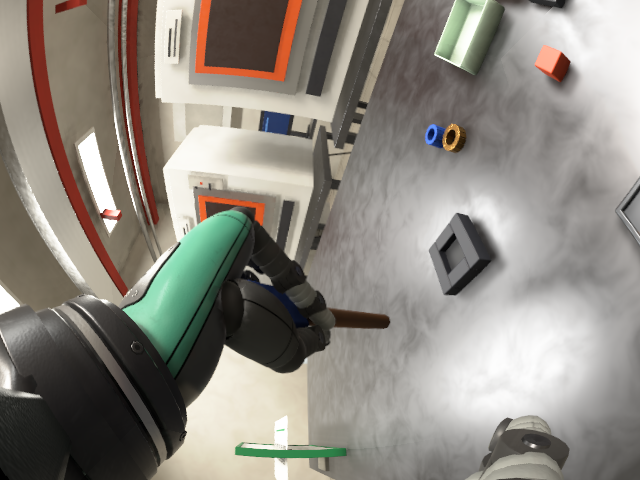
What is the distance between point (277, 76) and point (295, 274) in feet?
4.35

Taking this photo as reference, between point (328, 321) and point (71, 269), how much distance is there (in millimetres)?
3273

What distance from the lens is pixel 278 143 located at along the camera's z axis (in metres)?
2.03

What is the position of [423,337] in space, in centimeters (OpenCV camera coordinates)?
(16.6, 15.7, 38.8)

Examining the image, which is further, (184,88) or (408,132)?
(184,88)

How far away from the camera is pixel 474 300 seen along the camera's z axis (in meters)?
0.29

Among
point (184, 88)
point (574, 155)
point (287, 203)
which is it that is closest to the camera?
point (574, 155)

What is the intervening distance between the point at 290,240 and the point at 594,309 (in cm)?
203.3

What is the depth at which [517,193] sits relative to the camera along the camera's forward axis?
24.2 centimetres

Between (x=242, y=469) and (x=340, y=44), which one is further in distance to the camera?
(x=242, y=469)

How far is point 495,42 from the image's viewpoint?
0.823 feet

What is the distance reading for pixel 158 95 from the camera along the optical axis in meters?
1.18

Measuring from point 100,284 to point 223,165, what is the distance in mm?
2447

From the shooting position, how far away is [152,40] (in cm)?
291.0

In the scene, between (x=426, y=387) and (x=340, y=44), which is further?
(x=340, y=44)

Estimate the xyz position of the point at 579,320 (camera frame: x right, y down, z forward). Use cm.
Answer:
(22.5, 7.0, 14.7)

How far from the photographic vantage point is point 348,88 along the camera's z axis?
1.27 metres

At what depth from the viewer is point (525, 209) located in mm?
229

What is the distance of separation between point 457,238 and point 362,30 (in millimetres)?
1367

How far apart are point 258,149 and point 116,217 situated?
2.72m

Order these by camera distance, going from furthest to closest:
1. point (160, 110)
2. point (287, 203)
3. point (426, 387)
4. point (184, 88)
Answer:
point (160, 110) → point (287, 203) → point (184, 88) → point (426, 387)

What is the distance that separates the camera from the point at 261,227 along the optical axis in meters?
0.14

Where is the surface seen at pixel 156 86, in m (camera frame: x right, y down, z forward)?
(-0.925, -0.868, 1.141)
